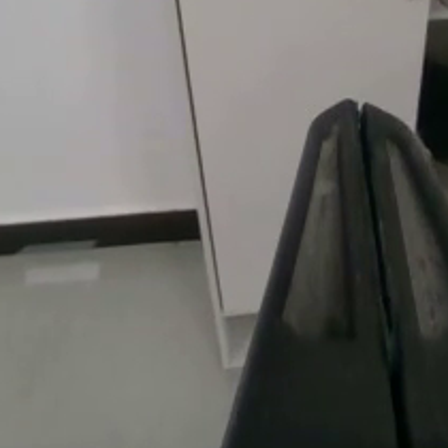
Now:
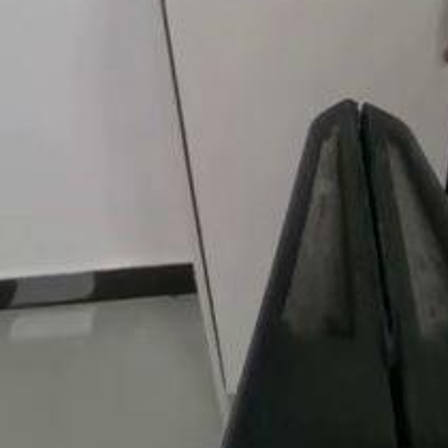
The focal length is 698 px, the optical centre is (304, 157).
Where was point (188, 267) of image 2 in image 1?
[192, 214]
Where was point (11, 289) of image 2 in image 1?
[24, 233]
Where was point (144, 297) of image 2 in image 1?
[148, 244]
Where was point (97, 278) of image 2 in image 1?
[104, 224]
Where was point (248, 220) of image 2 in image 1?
[243, 144]
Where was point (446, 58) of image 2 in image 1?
out of view
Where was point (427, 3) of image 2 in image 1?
out of view
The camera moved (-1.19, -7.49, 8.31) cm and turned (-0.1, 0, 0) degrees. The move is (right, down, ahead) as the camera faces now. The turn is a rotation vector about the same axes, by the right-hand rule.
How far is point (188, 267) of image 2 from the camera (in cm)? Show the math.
Match in image 1: (192, 214)
Lens distortion: small
With the camera's turn undone = (192, 214) rotated by (0.1, 0, 0) degrees = (192, 213)
Shift in y = 213 - 267 = -54 px
Pixels from centre = 213 - 157 = 56 px
Depth = (focal length * move down - pixels from centre * move ahead) / shift = (698 * (-7.49) - 56 * 8.31) / (-54) = (-5228.02 - 465.36) / (-54) = -5693.38 / (-54) = 105.4 cm
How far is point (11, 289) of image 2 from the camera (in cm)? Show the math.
Match in image 1: (24, 233)
Lens distortion: small
With the camera's turn undone = (24, 233) rotated by (0.1, 0, 0) degrees = (24, 232)
Shift in y = 232 - 289 = -57 px
Pixels from centre = 232 - 157 = 75 px
Depth = (focal length * move down - pixels from centre * move ahead) / shift = (698 * (-7.49) - 75 * 8.31) / (-57) = (-5228.02 - 623.25) / (-57) = -5851.27 / (-57) = 102.7 cm
